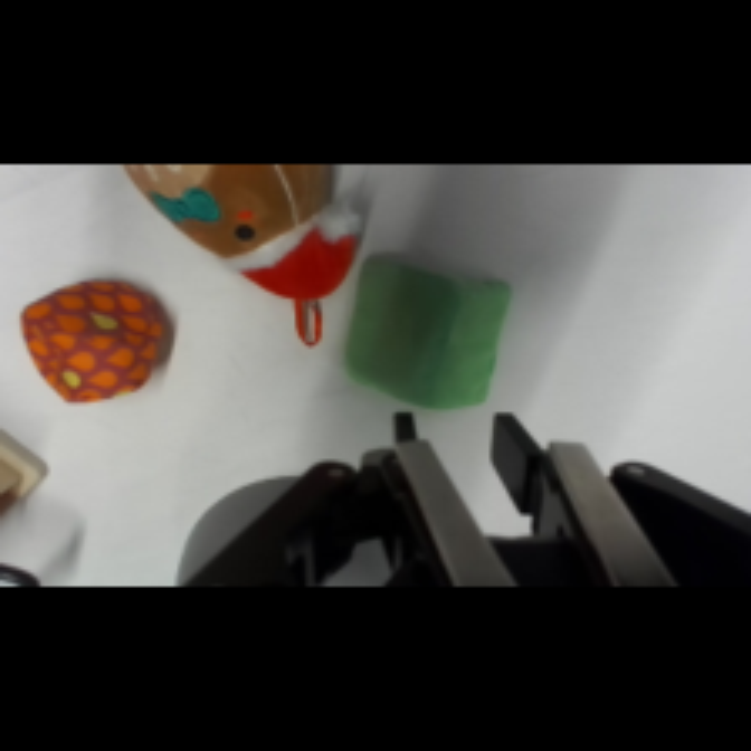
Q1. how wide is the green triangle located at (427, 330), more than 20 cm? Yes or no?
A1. no

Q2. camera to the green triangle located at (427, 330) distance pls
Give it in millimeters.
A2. I'd estimate 230 mm.

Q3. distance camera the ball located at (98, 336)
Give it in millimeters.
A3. I'd say 213 mm.

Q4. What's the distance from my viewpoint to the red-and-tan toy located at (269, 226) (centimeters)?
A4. Estimated at 19.0 cm.

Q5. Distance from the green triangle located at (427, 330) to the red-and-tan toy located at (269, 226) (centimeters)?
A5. Looks like 9.9 cm.

